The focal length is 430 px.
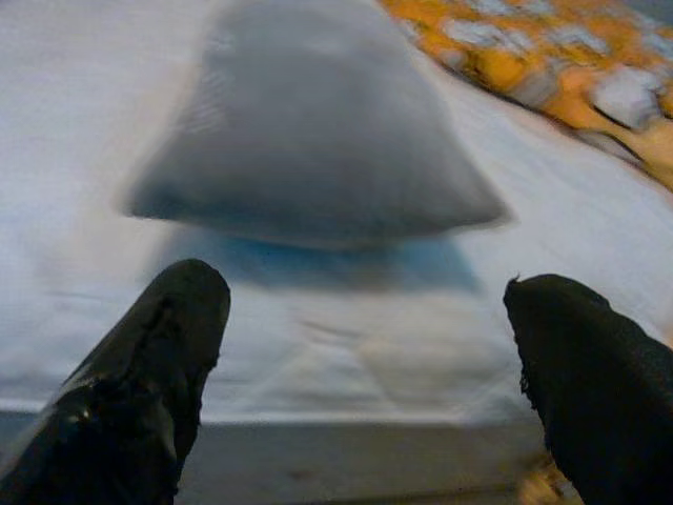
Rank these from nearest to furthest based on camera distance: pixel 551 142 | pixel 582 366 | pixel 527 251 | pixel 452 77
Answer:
pixel 582 366, pixel 527 251, pixel 551 142, pixel 452 77

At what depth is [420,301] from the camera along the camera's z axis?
0.368 meters

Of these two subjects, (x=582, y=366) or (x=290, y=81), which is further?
(x=290, y=81)

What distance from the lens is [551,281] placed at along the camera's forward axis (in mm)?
92

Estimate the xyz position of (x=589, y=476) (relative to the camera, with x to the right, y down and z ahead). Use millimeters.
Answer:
(43, 38, 72)

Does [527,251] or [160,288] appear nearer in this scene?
[160,288]

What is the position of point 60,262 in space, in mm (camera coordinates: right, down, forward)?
(-217, 10, 335)

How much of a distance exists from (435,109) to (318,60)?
97mm

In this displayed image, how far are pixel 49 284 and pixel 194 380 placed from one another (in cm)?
31.3

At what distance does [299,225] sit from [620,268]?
1.143ft

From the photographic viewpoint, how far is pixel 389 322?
1.168 ft

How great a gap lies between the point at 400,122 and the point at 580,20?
1147mm

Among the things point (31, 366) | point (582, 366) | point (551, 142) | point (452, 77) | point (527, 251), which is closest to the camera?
point (582, 366)

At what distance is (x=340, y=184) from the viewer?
0.288m

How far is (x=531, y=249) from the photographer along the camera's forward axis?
430mm

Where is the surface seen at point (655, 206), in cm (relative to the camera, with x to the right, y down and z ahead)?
(38.6, -5.1, 51.5)

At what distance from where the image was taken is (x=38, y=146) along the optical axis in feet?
1.406

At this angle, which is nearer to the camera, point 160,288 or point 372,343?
point 160,288

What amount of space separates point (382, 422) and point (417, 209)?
186 millimetres

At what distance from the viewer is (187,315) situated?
0.262 ft

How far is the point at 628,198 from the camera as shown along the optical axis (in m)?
0.522

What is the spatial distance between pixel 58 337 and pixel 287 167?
210 mm

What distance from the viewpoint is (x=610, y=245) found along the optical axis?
17.96 inches
